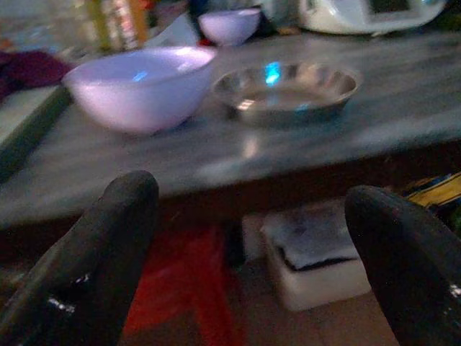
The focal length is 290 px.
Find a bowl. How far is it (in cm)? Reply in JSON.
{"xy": [146, 90], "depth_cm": 25.6}
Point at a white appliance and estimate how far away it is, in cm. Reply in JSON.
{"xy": [325, 16], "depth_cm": 64.7}
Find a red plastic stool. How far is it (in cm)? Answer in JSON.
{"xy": [184, 277], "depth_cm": 52.1}
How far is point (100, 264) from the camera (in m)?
0.06
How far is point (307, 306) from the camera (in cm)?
89.3
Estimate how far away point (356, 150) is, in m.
0.27
